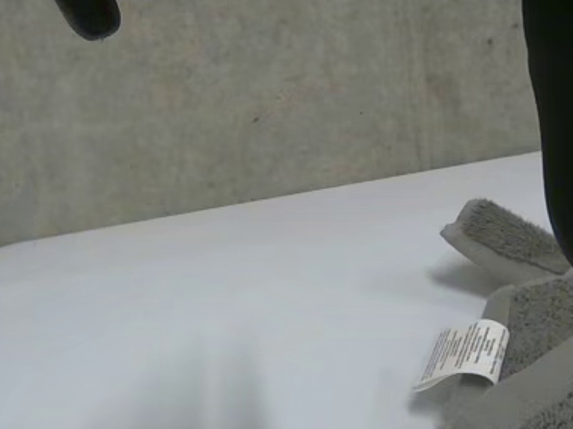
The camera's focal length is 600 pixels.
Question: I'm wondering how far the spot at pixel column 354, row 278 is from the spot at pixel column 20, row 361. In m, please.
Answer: 0.242 m

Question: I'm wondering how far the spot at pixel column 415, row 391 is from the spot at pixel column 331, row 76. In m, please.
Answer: 0.479 m

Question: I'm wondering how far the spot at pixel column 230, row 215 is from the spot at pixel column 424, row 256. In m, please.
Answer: 0.279 m

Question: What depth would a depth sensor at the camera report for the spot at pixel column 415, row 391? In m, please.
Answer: 0.311 m

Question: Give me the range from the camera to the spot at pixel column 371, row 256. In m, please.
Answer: 0.504 m

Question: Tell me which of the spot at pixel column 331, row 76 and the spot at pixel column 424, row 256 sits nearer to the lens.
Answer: The spot at pixel column 424, row 256

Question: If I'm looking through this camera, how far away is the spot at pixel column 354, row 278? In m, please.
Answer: 0.464 m

